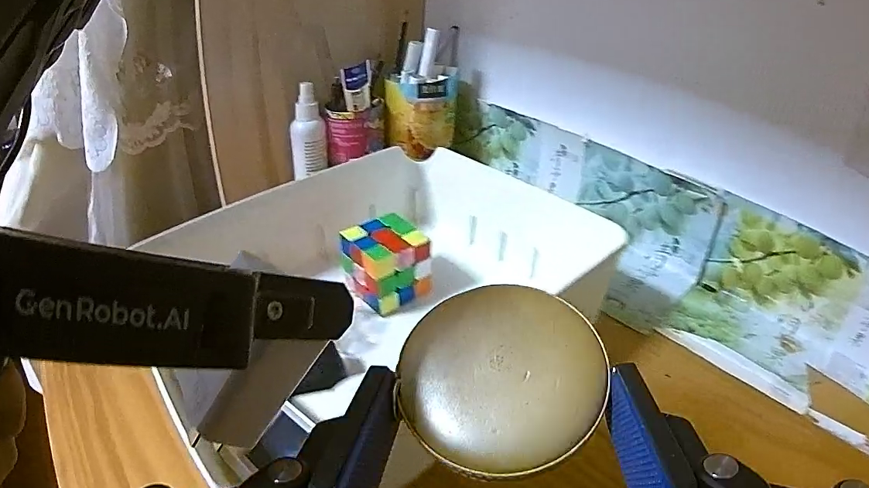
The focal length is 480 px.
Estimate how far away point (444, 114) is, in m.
0.53
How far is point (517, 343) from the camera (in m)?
0.11
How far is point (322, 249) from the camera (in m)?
0.42
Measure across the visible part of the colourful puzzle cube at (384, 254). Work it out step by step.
Actual size ≈ 7.4 cm
Endpoints: (372, 219), (403, 304)
Apparent size = √((403 - 372)² + (304 - 219)²) = 90 px
